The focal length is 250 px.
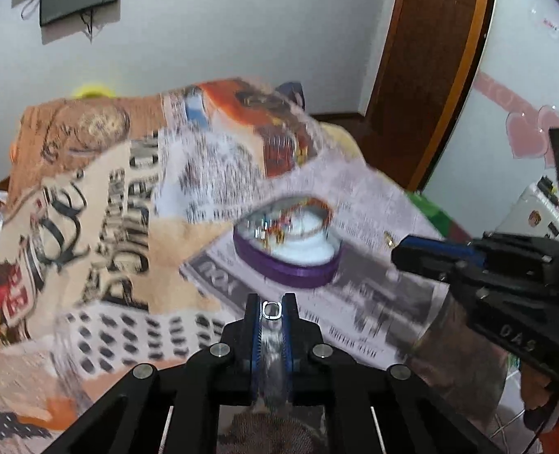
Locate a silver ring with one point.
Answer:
(272,310)

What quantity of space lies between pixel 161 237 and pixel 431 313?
27.5 cm

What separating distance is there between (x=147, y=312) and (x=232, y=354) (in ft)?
0.42

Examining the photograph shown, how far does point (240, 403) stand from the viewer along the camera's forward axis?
0.212ft

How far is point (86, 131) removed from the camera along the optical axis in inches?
15.08

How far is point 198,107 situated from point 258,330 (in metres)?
0.66

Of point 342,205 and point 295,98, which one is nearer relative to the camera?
point 342,205

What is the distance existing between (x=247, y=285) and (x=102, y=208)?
7.84 inches

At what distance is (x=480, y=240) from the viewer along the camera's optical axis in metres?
0.13

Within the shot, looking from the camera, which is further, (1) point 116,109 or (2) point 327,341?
(1) point 116,109

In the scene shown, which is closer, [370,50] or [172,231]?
[172,231]

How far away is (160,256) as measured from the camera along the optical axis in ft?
0.70

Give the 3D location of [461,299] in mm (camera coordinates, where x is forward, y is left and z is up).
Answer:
(95, -89, -34)

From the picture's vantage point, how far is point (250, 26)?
3.561 feet

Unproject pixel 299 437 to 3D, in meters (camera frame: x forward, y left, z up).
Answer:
(0.111, -0.013, -0.125)

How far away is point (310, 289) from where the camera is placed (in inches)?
8.61

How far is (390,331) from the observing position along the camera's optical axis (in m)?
0.19

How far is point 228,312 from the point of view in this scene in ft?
0.64
